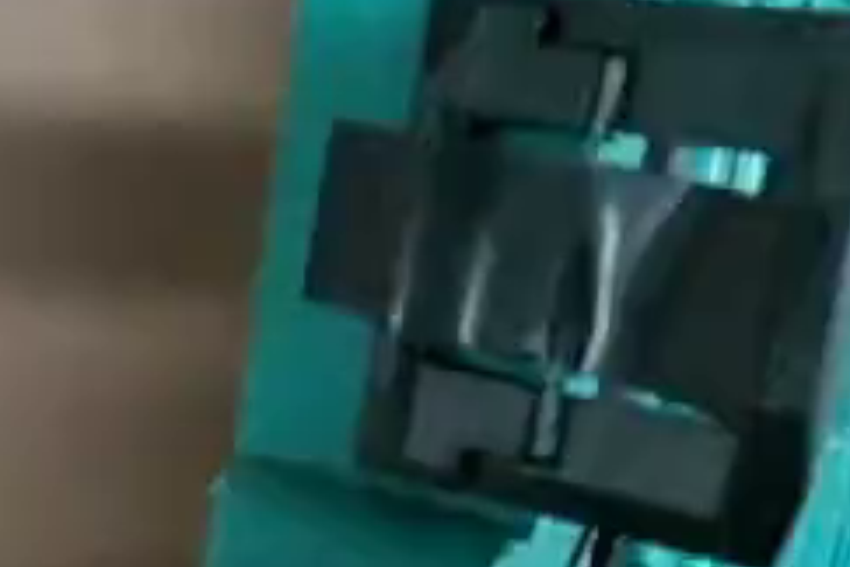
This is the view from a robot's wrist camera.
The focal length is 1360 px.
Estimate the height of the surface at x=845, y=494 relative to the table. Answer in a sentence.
The surface at x=845, y=494 is 3.1 cm above the table.
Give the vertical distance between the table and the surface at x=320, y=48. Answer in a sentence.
Relative to the table, the height of the surface at x=320, y=48 is 11.0 cm.
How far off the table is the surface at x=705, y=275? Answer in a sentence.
Measured up from the table, the surface at x=705, y=275 is at 15.4 cm.
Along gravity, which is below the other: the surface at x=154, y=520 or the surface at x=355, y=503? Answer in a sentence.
The one that's lower is the surface at x=154, y=520.
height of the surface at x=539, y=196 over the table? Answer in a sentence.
Relative to the table, the height of the surface at x=539, y=196 is 14.1 cm.
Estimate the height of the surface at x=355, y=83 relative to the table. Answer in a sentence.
Relative to the table, the height of the surface at x=355, y=83 is 11.5 cm.
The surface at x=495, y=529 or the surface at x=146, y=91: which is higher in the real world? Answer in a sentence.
Of the surface at x=495, y=529 and the surface at x=146, y=91, the surface at x=495, y=529 is higher.
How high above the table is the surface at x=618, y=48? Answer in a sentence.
The surface at x=618, y=48 is 14.3 cm above the table.
